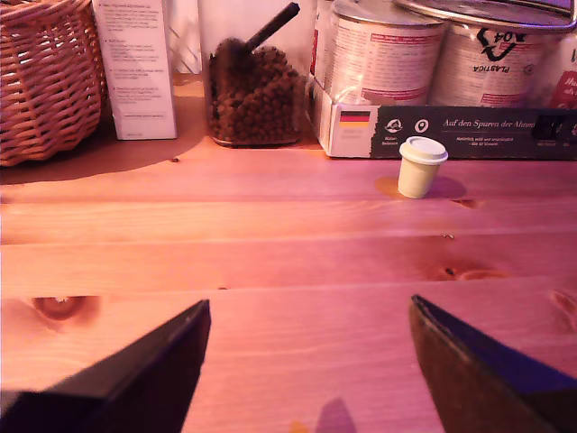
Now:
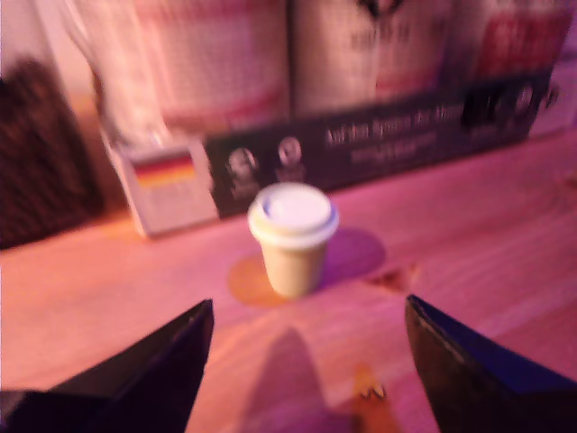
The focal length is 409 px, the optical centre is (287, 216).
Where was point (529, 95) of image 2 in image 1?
out of view
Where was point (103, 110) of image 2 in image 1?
[326, 84]
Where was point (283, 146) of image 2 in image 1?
[419, 123]
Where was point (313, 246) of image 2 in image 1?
[433, 164]
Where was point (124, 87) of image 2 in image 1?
[347, 73]
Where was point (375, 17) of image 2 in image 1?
[490, 60]
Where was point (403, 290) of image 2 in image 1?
[473, 207]
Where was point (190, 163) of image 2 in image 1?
[367, 119]
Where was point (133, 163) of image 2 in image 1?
[341, 110]
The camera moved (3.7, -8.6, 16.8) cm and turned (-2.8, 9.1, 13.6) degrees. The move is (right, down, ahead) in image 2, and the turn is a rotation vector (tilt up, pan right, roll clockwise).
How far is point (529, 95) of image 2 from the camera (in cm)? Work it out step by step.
Same point in image 1: out of view, so can't triangulate
Depth ≈ 26.0 cm
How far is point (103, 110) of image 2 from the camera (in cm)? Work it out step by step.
Same point in image 1: (326, 84)
Lens distortion: small
Without the rotation = (326, 84) rotated by (2.8, -9.1, -13.6) degrees = (226, 63)
Parallax in x = 226 − 103 = 123 px
Pixels from centre = 226 − 287 = -61 px
Depth = (focal length × move right − pixels from centre × move ahead) / parallax = (409 × 3.7 − (-61) × 16.8) / 123 = (1513.3 − (-1024.8)) / 123 = 2538.1 / 123 = 20.6 cm
